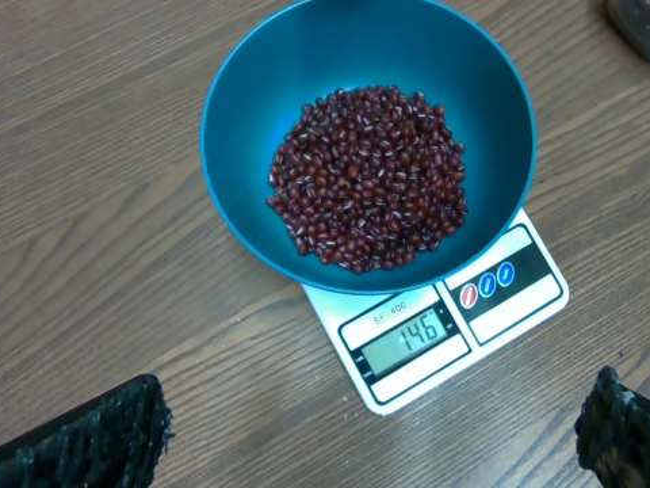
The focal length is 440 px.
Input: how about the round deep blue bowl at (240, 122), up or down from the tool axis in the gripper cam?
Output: Needs to go up.
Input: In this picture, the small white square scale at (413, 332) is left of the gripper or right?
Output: The answer is right.
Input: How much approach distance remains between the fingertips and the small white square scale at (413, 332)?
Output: Roughly 15.5 cm.
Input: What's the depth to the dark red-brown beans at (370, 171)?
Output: Looks like 25.7 cm.
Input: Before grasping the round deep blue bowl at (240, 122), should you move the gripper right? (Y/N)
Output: N
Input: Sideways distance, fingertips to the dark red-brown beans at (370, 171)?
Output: From here, 0.6 cm to the left.
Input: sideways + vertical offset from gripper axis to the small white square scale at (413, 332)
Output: Move the gripper 2.1 cm to the right and 10.0 cm down.
